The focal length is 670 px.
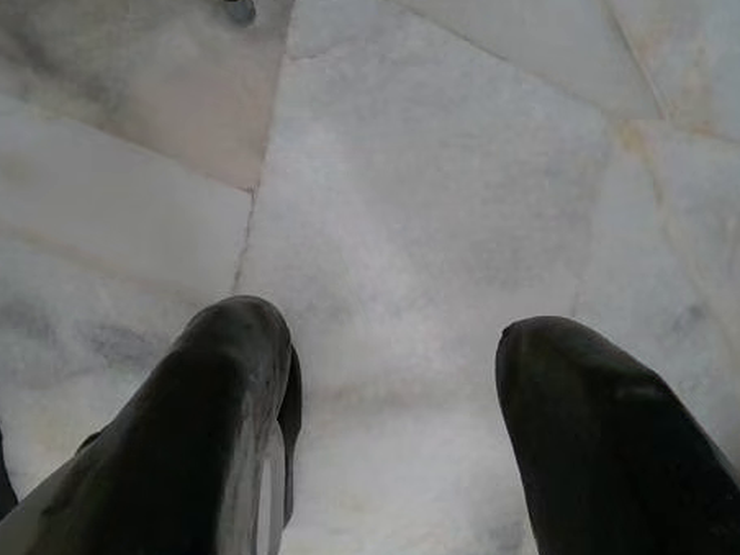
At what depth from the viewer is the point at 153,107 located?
61.7 cm

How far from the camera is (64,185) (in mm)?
612

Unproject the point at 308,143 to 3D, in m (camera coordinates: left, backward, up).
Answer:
(0.060, -0.628, 0.129)

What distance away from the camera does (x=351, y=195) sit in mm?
632

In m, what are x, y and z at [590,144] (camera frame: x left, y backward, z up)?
(-0.215, -0.649, 0.130)

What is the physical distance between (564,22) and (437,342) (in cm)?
33.5

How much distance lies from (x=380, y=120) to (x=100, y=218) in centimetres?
28.6

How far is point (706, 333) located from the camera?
26.07 inches

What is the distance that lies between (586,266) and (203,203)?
0.38 meters

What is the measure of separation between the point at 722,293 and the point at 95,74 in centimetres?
65.1

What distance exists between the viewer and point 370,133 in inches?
24.89

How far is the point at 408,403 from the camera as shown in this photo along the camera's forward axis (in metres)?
0.64

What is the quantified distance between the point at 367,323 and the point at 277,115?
0.22 meters

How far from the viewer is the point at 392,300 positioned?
0.64 metres

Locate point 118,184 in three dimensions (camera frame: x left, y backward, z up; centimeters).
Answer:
(24.2, -61.6, 9.0)

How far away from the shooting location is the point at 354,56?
0.63 metres

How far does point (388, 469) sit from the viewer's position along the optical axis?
0.64 m

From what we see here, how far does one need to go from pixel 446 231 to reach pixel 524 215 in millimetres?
79
